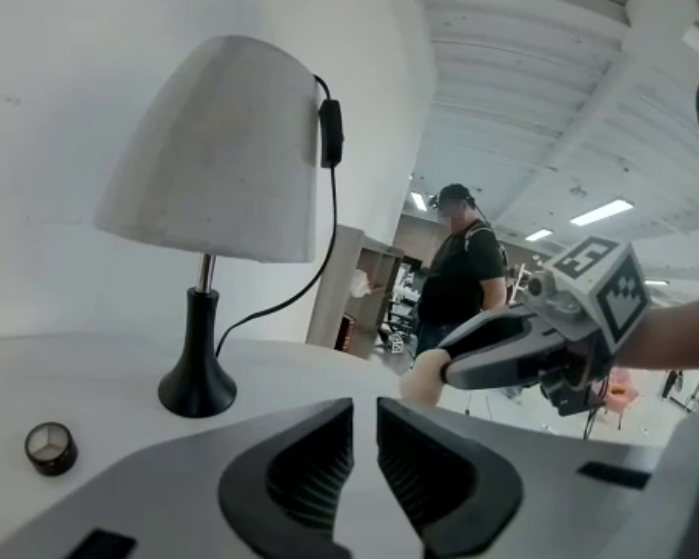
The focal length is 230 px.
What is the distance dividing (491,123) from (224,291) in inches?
109.39

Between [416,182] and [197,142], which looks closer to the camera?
[197,142]

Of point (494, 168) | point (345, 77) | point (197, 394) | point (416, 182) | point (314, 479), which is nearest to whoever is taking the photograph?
point (314, 479)

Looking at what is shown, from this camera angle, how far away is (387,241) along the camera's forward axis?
175.1 centimetres

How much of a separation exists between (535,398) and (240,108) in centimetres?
395.6

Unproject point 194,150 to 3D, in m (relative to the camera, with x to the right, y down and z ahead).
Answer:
(-0.099, -0.082, 0.123)

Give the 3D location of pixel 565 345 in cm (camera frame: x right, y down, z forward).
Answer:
(16.9, 5.1, 13.6)

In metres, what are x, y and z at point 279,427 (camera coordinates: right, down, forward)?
(-0.026, 0.054, 0.075)

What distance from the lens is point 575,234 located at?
3.218 metres

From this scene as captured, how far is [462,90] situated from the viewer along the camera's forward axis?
1627mm

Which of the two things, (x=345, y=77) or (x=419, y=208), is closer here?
(x=345, y=77)

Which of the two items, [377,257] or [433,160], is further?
[433,160]

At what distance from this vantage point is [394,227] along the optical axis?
1824 millimetres

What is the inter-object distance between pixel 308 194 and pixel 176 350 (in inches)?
13.15

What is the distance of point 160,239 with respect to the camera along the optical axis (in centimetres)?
11.8

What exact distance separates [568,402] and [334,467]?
0.224 m

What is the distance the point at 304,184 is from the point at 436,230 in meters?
4.843

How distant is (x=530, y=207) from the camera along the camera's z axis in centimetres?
313.5

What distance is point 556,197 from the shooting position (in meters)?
2.495

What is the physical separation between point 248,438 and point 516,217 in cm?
504.4

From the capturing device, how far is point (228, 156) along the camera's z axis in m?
0.133

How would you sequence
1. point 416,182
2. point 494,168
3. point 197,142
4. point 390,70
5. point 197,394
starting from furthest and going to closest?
point 416,182, point 494,168, point 390,70, point 197,394, point 197,142

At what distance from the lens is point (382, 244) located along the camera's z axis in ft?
5.097
